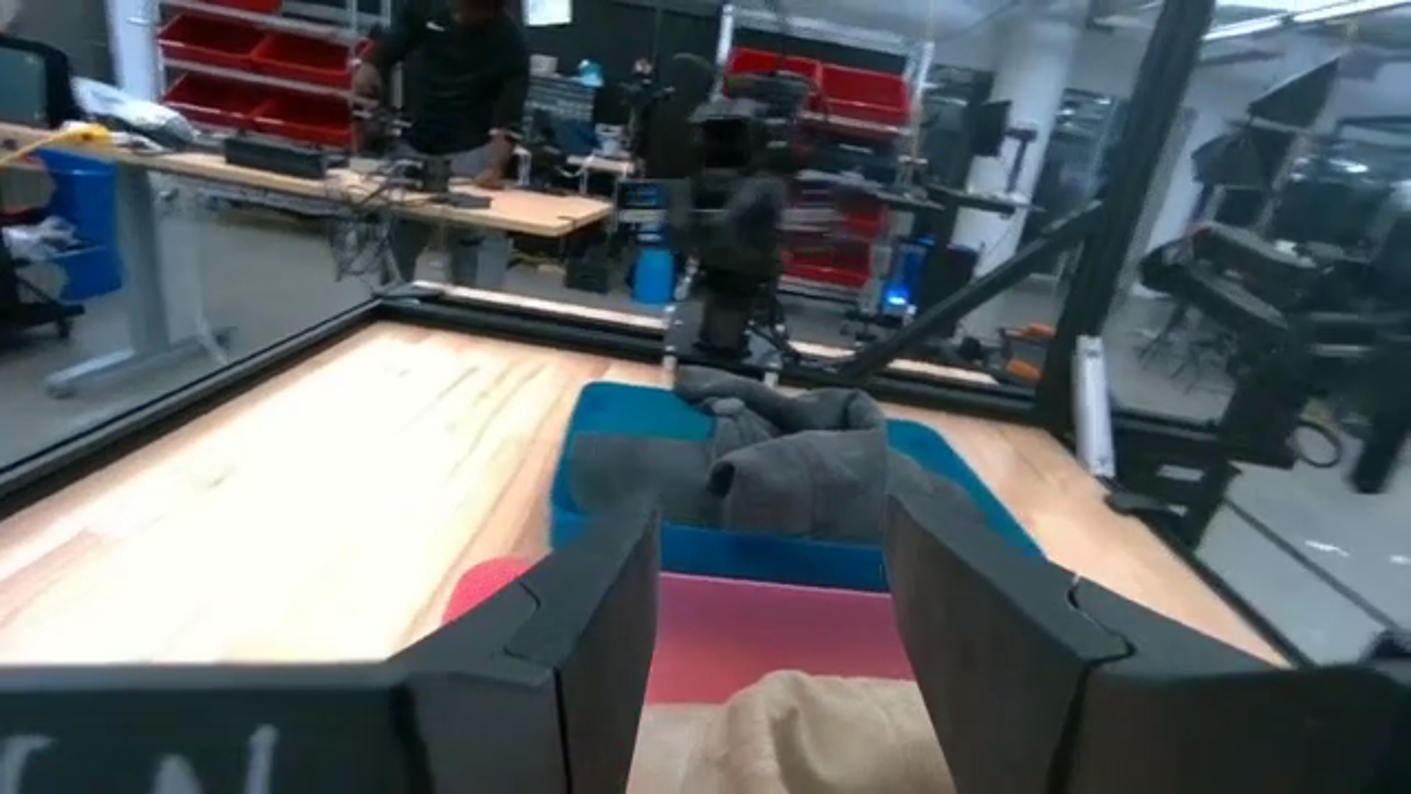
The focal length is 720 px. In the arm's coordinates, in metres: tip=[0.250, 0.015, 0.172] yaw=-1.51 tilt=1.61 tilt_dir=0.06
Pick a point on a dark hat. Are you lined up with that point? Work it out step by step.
Dark hat: at (796, 453)
Spot straight below the gripper: below the image
Gap right in the image ≈ 0.046 m
Gap up in the image ≈ 0.235 m
Image right, in the arm's axes = (cos(yaw), sin(yaw)) = (cos(-1.51), sin(-1.51)) = (0.061, -0.998)
Image up, in the arm's axes = (-sin(yaw), cos(yaw)) = (0.998, 0.061)
Move = gap right × image right + gap up × image up = 0.046 × (0.061, -0.998) + 0.235 × (0.998, 0.061) = (0.237, -0.032) m
New position = tip + move = (0.250, 0.015) + (0.237, -0.032) = (0.487, -0.017) m
Distance to move = √(0.237² + (-0.032)²) = 0.239 m
Lined up (within 0.02 m)? 0.239 ≥ 0.02, so no
